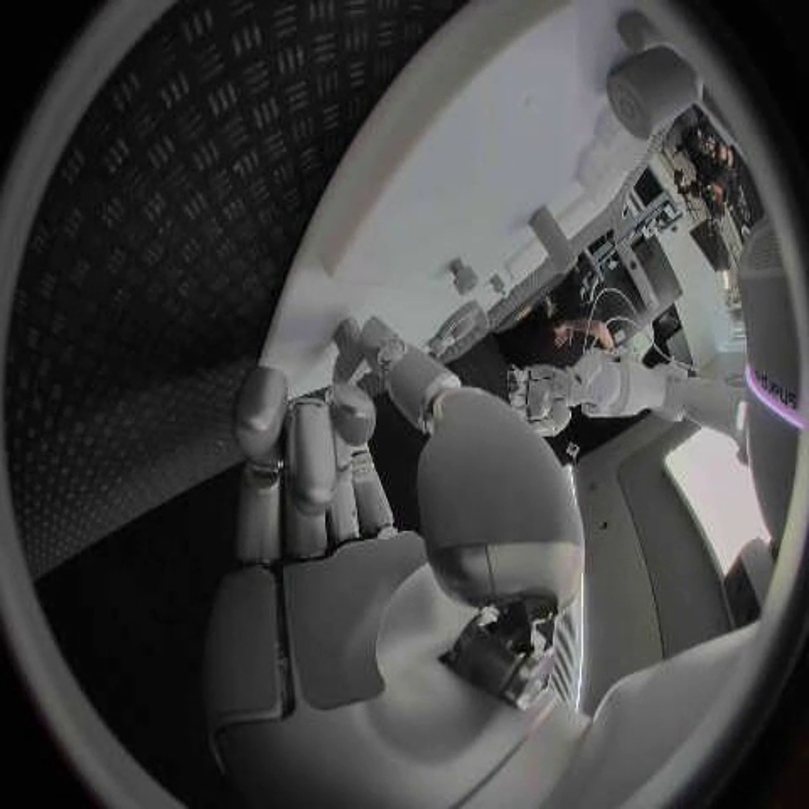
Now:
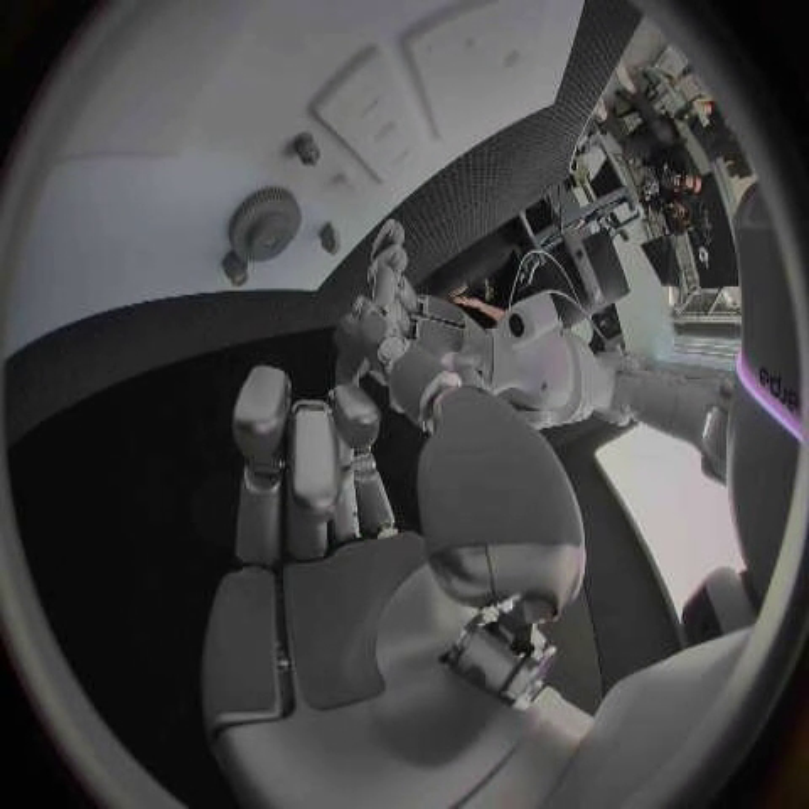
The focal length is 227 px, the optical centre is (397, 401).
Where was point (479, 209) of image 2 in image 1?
[555, 265]
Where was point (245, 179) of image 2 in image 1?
[458, 304]
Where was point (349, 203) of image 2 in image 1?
[491, 298]
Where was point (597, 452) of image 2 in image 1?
[666, 458]
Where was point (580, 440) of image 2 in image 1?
[649, 447]
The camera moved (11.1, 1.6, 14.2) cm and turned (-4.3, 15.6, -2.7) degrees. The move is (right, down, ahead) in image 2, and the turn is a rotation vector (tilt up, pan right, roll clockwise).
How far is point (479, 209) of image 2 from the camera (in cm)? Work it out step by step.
Match in image 1: (555, 265)
Lens distortion: too large to triangulate
Estimated depth ≈ 38.0 cm
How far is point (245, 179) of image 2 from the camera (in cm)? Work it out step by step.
Match in image 1: (458, 304)
Lens distortion: too large to triangulate
Estimated depth ≈ 10.6 cm
